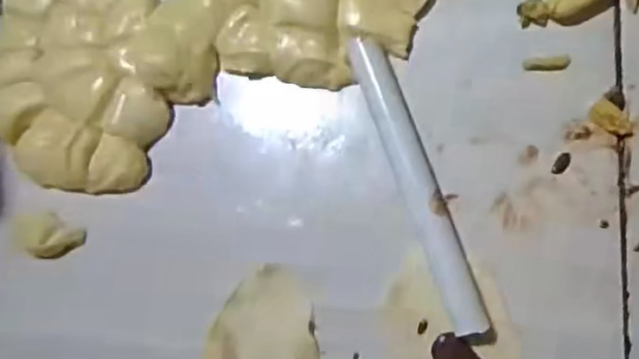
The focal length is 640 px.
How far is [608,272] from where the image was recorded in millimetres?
441

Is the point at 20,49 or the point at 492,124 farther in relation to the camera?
the point at 20,49

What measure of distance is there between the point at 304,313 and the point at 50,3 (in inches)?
12.59

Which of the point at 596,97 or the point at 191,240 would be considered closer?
the point at 596,97

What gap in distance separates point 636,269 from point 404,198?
0.582ft

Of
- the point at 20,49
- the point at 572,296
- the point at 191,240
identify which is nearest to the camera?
the point at 572,296

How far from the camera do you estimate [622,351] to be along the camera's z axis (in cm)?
42.9

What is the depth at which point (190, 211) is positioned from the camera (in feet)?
2.109

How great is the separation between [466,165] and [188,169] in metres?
0.277

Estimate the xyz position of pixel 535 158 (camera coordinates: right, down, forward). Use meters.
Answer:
(0.163, -0.016, 0.469)

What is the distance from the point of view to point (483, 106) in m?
0.488

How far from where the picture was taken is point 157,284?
2.072ft

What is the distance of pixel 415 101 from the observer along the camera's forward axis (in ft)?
1.632

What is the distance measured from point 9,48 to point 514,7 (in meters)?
0.395

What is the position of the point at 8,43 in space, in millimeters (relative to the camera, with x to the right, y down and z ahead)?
(-240, -104, 548)

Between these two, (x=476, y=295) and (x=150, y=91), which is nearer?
(x=476, y=295)

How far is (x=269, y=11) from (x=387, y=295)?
23.7 centimetres

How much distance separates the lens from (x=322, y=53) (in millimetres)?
505

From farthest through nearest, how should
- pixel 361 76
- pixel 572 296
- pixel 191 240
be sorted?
pixel 191 240, pixel 361 76, pixel 572 296

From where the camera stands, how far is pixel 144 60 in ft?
1.737

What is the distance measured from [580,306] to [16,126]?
0.452m

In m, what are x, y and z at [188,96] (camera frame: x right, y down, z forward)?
(-0.100, -0.063, 0.525)

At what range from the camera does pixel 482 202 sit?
47.1cm
